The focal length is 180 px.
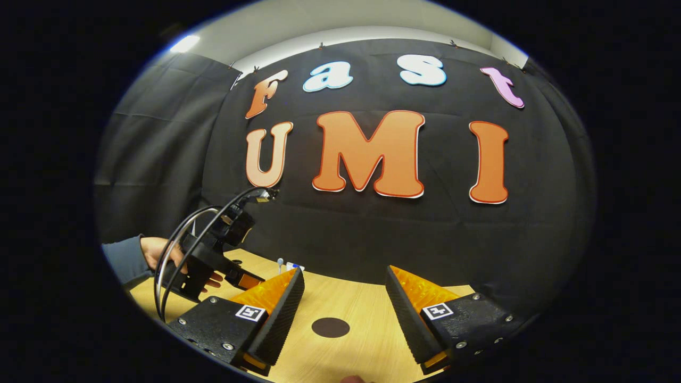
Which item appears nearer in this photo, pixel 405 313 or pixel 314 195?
pixel 405 313

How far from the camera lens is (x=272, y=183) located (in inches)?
25.01

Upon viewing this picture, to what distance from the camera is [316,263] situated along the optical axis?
1.935ft

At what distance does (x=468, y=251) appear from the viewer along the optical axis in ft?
1.323

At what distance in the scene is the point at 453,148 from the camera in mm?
402

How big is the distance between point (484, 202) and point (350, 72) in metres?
0.723

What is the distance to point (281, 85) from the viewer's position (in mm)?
629

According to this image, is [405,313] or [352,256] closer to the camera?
[405,313]

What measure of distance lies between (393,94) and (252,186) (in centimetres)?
69.9

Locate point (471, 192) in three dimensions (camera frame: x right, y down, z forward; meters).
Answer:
(0.372, -0.013, 0.391)

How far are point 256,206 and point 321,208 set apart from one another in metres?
0.318

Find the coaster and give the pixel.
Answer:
(330,326)

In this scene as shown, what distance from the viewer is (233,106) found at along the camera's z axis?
28.41 inches

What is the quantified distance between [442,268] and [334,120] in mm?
670

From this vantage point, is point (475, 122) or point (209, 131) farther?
point (209, 131)

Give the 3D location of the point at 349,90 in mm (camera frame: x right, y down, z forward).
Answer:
(26, -444, 514)

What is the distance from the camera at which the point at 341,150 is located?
52.3 centimetres

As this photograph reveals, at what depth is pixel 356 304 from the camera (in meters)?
0.415
